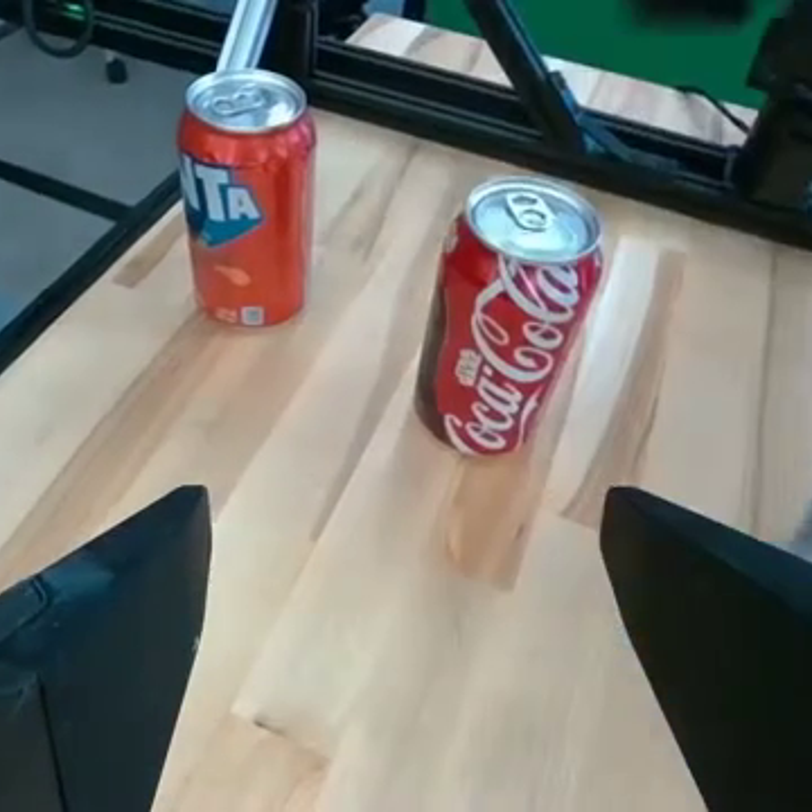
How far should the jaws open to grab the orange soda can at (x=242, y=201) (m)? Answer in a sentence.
In reality, the orange soda can at (x=242, y=201) is 0.06 meters wide.

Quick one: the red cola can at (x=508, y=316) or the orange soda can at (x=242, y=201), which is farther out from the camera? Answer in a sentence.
Of the orange soda can at (x=242, y=201) and the red cola can at (x=508, y=316), the more remote from the camera is the orange soda can.

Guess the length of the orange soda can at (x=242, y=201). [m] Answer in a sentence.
From one end to the other, the orange soda can at (x=242, y=201) is roughly 0.12 meters.

